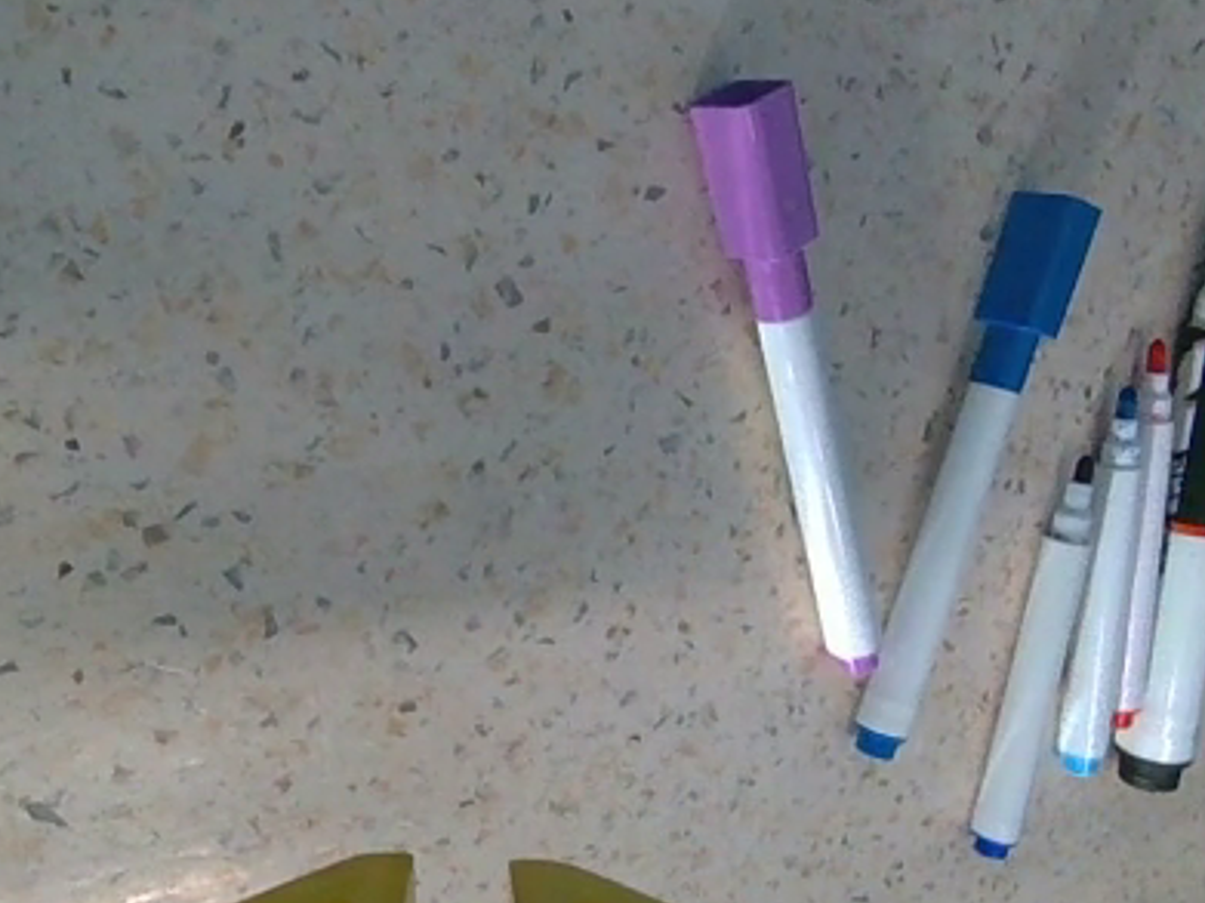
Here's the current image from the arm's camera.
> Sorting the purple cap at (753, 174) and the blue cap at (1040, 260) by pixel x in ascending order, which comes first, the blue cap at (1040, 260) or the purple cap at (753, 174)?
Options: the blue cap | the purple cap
the purple cap
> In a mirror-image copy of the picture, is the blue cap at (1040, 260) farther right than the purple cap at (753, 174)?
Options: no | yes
no
